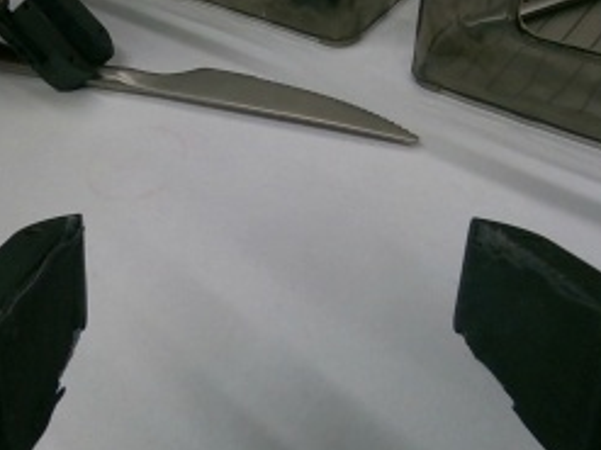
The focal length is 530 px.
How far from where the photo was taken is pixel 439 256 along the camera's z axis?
162 millimetres

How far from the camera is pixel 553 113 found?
18.7 cm

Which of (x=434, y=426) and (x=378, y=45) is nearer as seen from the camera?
(x=434, y=426)

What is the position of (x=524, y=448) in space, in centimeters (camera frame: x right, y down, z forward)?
(4.9, 5.0, 12.8)

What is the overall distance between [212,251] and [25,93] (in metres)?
0.137

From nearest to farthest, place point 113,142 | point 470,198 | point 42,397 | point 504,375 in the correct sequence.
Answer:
point 42,397
point 504,375
point 470,198
point 113,142

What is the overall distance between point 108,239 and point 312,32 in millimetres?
129

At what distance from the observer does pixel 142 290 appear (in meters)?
0.158

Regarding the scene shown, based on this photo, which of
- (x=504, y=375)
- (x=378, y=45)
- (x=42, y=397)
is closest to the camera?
(x=42, y=397)

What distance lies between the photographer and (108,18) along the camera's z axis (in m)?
0.265

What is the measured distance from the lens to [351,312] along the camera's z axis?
0.151 m

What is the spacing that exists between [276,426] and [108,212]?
94 mm

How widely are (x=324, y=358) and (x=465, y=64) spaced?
116mm

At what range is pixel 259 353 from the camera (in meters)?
0.144

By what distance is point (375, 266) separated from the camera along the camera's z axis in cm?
16.0

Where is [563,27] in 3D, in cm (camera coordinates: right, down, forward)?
(10.2, -7.8, 22.2)

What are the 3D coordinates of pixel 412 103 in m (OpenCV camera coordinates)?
(0.041, -0.046, 0.205)

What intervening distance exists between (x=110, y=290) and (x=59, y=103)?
0.356 feet

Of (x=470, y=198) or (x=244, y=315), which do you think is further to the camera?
(x=470, y=198)

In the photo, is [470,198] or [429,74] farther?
[429,74]

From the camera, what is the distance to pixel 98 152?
0.199 meters

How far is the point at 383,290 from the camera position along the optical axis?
0.508 ft

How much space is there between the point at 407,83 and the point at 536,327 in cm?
14.7
